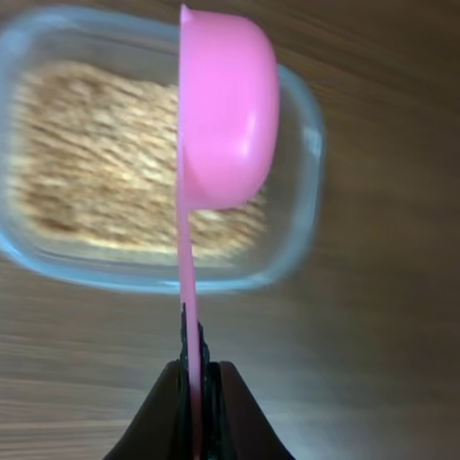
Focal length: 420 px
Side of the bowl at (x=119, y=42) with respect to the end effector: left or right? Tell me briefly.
For alignment with the bowl at (x=119, y=42), the direction of travel is left.
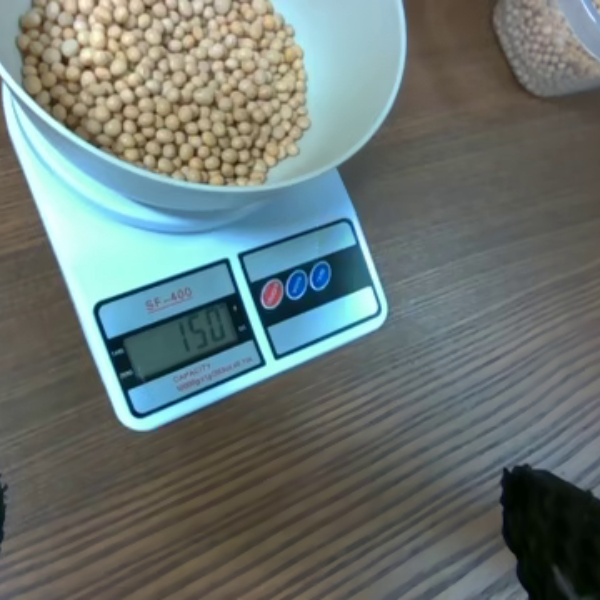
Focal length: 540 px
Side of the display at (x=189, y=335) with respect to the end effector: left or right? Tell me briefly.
For alignment with the display at (x=189, y=335), the direction of travel is left.
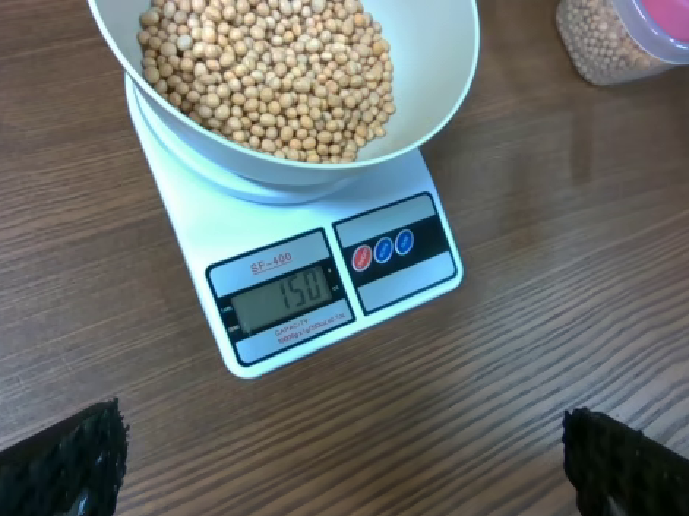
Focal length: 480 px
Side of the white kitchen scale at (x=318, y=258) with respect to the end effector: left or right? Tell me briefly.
For alignment with the white kitchen scale at (x=318, y=258), the direction of travel is left.
